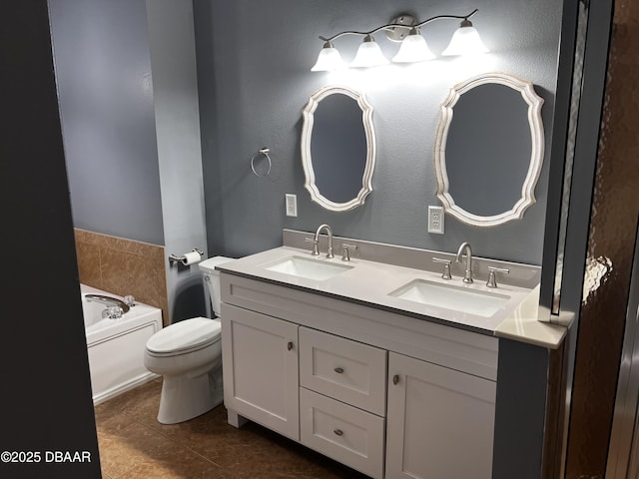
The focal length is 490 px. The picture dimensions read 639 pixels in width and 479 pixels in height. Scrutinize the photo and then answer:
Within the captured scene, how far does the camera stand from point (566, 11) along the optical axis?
1.10 meters

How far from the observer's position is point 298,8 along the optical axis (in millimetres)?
2488

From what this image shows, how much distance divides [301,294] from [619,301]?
4.01ft

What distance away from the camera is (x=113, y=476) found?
2188mm

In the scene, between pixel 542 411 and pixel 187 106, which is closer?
pixel 542 411

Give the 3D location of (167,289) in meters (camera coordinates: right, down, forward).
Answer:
(-0.95, 0.31, 3.04)

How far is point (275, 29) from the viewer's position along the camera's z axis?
2.60m

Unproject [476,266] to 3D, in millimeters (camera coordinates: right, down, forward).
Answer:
(683, 119, 2125)

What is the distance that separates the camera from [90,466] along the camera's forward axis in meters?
0.40

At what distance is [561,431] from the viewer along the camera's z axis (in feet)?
4.08

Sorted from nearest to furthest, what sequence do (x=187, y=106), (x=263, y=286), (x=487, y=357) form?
(x=487, y=357) → (x=263, y=286) → (x=187, y=106)

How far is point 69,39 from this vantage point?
3.21 m

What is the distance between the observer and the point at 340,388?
2016 millimetres

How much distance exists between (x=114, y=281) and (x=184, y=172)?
3.22 feet

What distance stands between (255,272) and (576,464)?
144cm

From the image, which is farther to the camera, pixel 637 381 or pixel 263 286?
pixel 263 286

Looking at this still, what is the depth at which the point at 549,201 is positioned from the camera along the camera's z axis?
47.1 inches

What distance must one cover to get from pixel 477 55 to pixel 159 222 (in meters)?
2.01

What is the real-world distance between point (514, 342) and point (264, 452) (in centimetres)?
154

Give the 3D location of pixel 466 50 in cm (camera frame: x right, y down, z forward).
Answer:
(59, -75, 195)

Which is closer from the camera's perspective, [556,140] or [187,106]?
[556,140]

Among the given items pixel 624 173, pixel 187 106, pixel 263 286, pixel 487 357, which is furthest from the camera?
pixel 187 106

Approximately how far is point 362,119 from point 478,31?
629 mm
